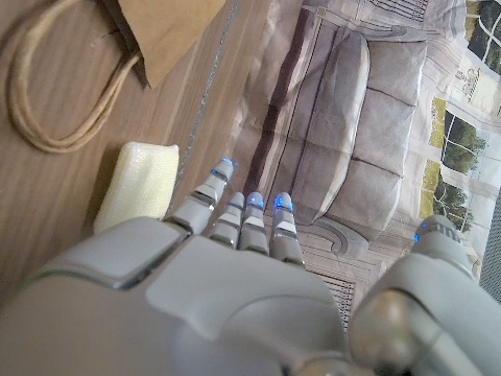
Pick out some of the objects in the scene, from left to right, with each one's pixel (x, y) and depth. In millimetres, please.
pale yellow sponge: [144, 177], 195 mm
brown paper bag: [163, 30], 169 mm

